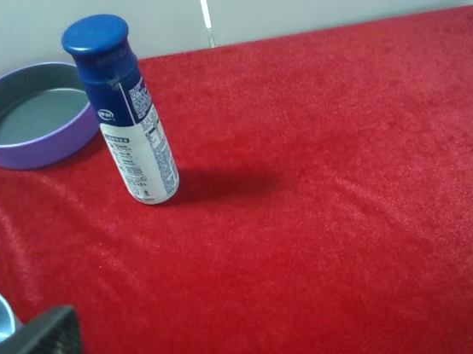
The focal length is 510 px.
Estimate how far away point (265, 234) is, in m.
0.459
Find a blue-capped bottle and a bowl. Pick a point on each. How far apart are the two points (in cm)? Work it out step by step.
Blue-capped bottle: pixel (96, 40), depth ≈ 37.0 cm
Bowl: pixel (43, 118), depth ≈ 58.9 cm
Offset in the image plane ≈ 13.1 cm
Depth offset = 58.9 − 37.0 = 21.9 cm
Distance = √(offset in the image plane² + depth offset²) = √(13.1² + 21.9²) = 25.5 cm
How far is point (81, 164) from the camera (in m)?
0.545
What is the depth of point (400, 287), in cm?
41.1
